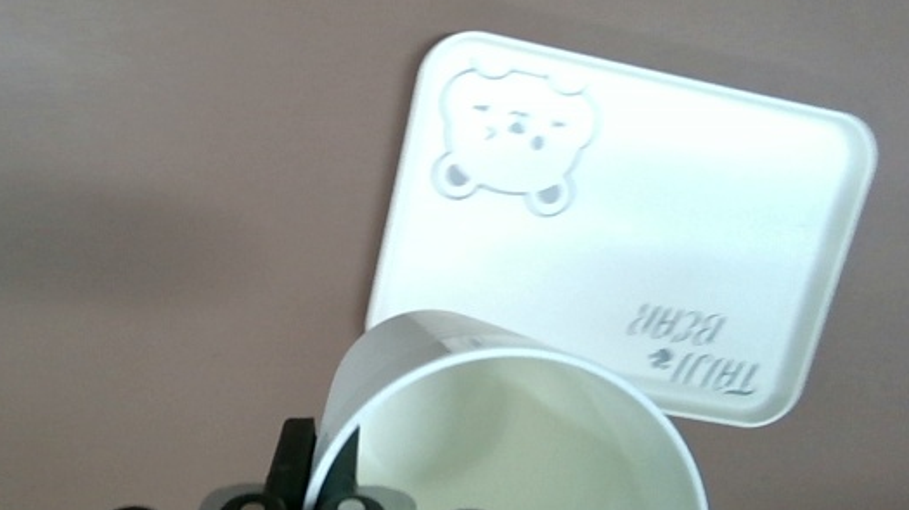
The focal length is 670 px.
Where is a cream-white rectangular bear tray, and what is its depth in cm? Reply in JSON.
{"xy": [653, 222], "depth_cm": 44.4}
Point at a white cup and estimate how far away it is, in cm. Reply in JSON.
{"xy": [471, 415], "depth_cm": 20.8}
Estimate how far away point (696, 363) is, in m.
0.463
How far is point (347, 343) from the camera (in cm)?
44.6
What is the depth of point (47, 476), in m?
0.447
